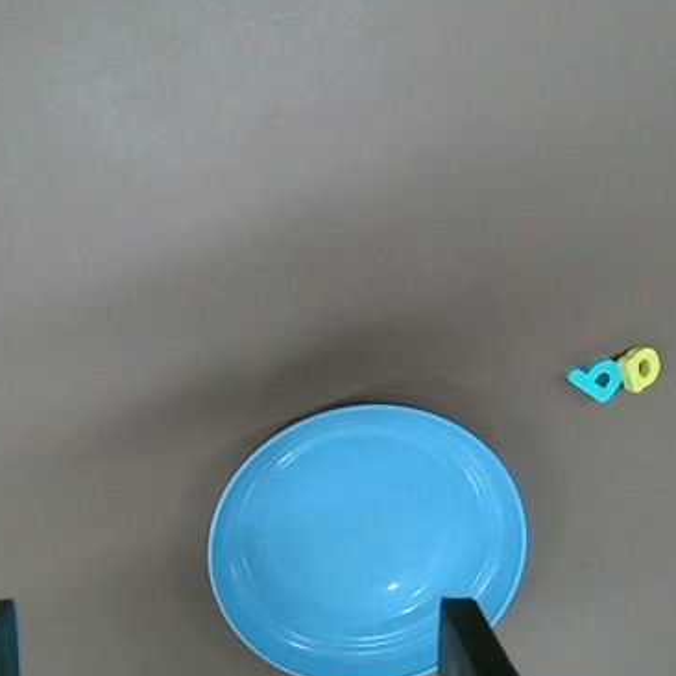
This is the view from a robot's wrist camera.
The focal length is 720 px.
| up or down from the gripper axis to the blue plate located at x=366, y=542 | down |
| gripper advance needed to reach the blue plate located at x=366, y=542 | 0.289 m |
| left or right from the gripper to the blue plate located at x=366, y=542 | right |
